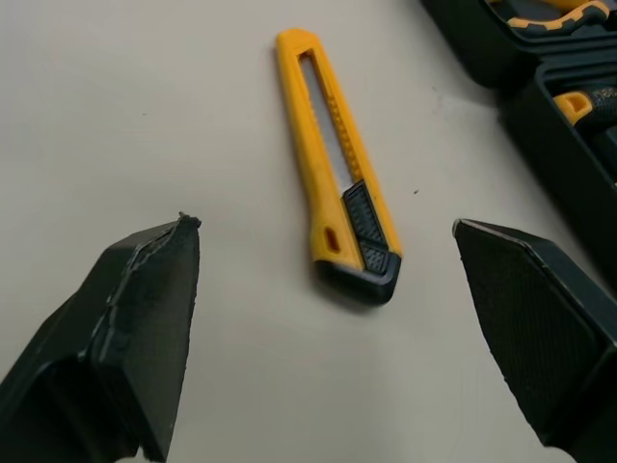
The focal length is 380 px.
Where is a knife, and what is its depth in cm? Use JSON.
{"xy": [336, 217], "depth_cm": 14.1}
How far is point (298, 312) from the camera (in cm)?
12.6
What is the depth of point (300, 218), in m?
0.141
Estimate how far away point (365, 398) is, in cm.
11.6
